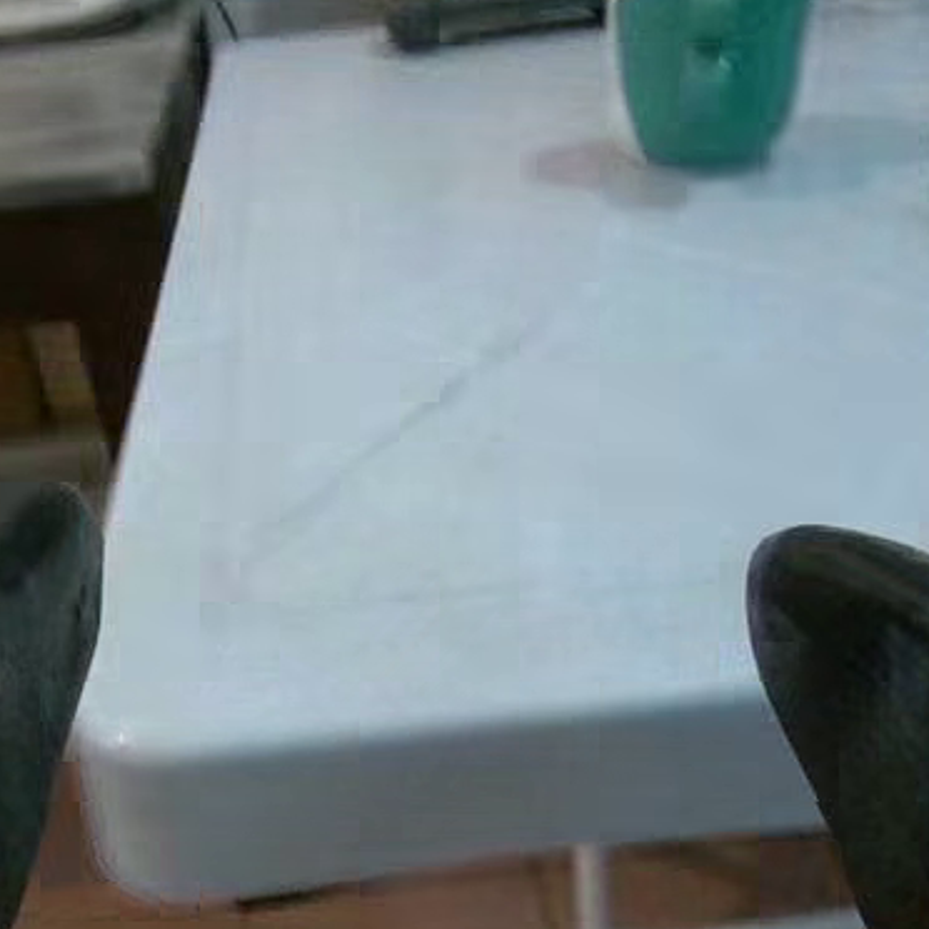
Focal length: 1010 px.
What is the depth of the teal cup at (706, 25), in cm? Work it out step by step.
Physical span ≈ 7.4 cm
Opposite edges: (615, 7), (802, 45)
Span in the image = √((802 − 615)² + (45 − 7)²) = 191 px
Distance from the camera = focal length × physical span / span in the image = 1010 × 7.4 / 191 = 39.1 cm
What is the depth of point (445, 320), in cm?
32.0
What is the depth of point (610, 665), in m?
0.190
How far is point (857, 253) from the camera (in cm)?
34.0
